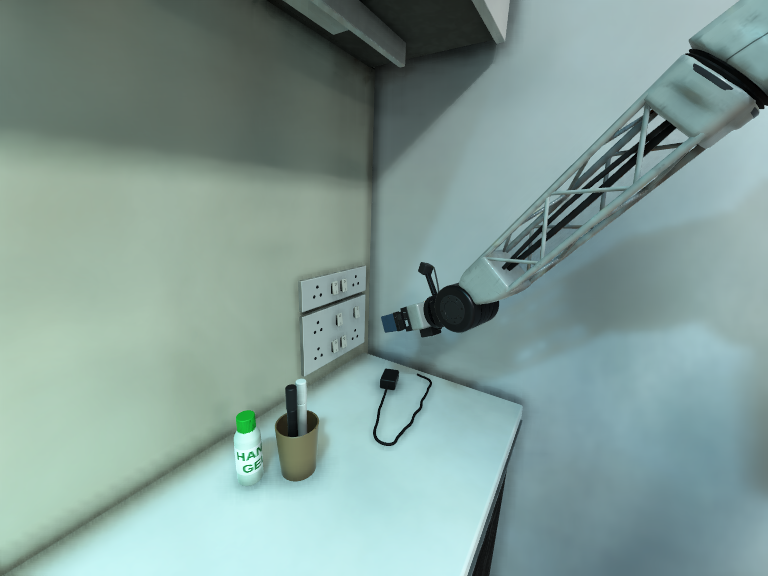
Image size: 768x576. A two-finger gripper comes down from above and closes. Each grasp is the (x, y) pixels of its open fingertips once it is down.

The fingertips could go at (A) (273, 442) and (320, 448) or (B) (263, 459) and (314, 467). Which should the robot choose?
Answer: A

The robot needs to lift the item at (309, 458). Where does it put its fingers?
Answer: [[271, 451], [321, 447]]

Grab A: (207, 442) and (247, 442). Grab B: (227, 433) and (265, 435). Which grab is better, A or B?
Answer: B

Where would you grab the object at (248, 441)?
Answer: [[228, 438], [265, 429]]

